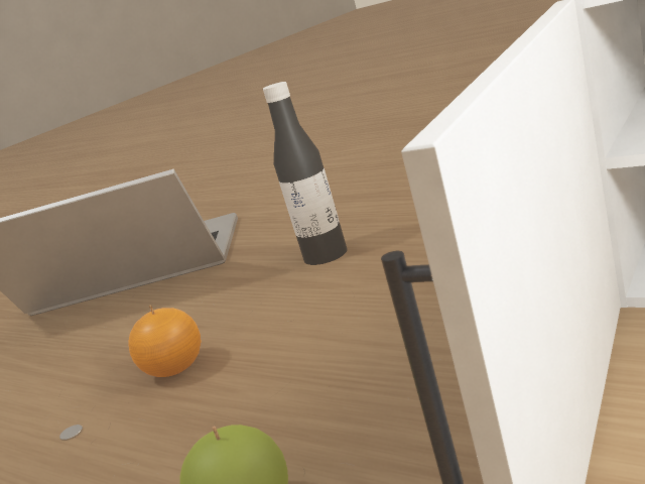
I'd like the distance from the camera to the laptop near (107, 243). Answer in millimetres. Use a full sentence. The laptop near (107, 243) is at a depth of 968 mm.
From where this photo was taken, how far away is the bottle near (303, 183) in millimetres? Use a full sentence. By my estimate, the bottle near (303, 183) is 895 mm from the camera.
Range to the spot at (638, 31) in millimetres? Use a full sentence. The distance between the lens and the spot at (638, 31) is 738 mm.
Guess how far the spot at (168, 473) is from the lens. Answer in millimetres. Use a full sentence. The spot at (168, 473) has a depth from the camera of 600 mm.
Which has the lower depth value, the spot at (430, 71) or the spot at (31, 244)? Use a full sentence. Between the spot at (31, 244) and the spot at (430, 71), the nearer to the camera turns out to be the spot at (31, 244).
From the camera, how far is the spot at (591, 246) in millimetres? Use a full sentence. Looking through the camera, the spot at (591, 246) is about 536 mm away.
Which lies at a shorter distance from the camera: the spot at (197, 278) or the spot at (69, 437)? Use a full sentence. Out of the spot at (197, 278) and the spot at (69, 437), closest to the camera is the spot at (69, 437).
